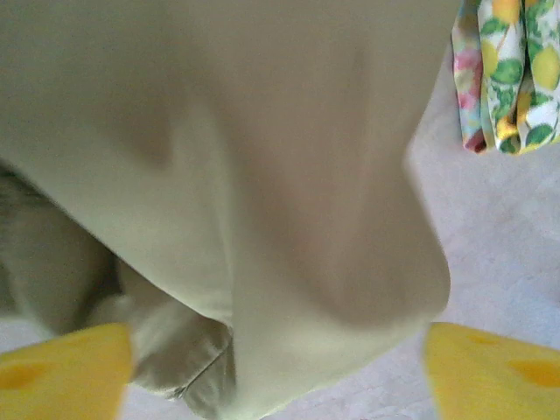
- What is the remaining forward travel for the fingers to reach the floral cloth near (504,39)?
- That'd be 180 mm.
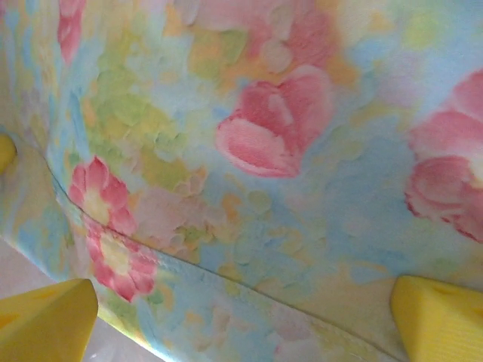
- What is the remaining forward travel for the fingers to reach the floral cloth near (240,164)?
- That'd be 25 mm.
